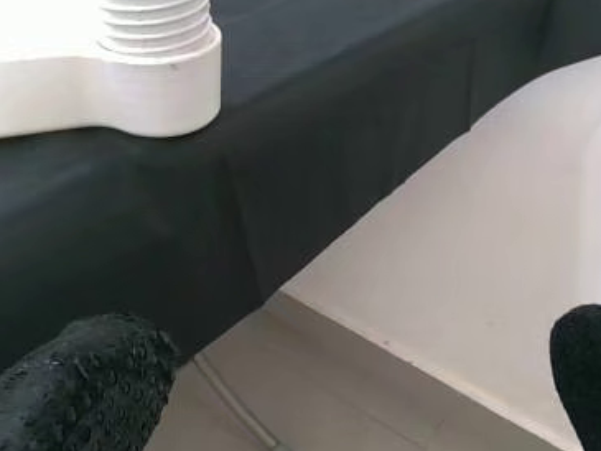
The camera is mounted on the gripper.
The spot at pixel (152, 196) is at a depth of 32.8 cm.
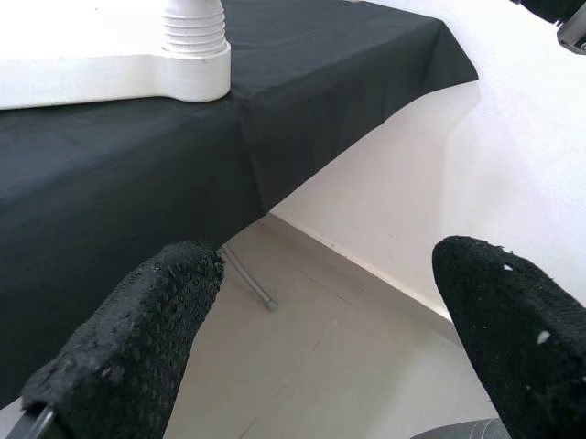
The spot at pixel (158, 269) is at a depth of 7.7 cm.
